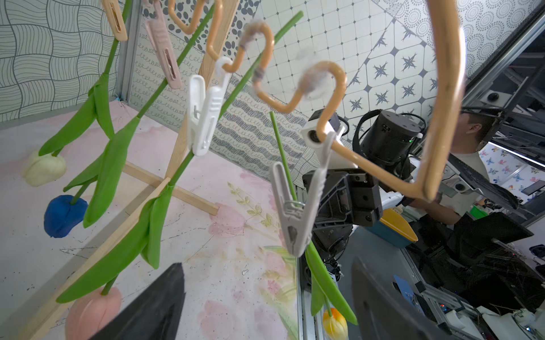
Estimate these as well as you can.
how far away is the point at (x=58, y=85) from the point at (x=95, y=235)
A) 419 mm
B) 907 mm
A
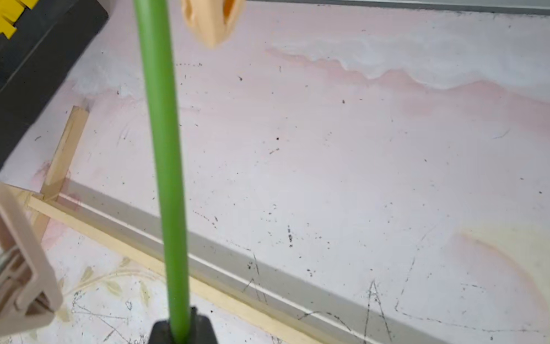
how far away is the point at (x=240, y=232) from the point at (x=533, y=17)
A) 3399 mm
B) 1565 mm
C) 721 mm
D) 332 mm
D
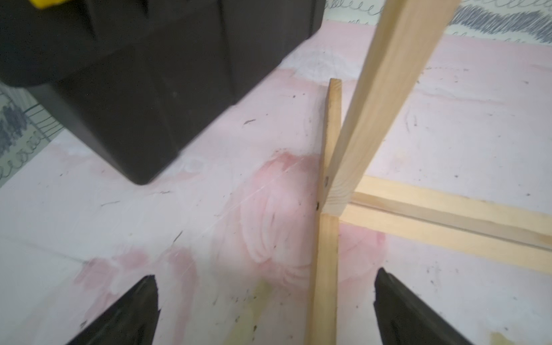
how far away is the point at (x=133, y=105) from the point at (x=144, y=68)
22 mm
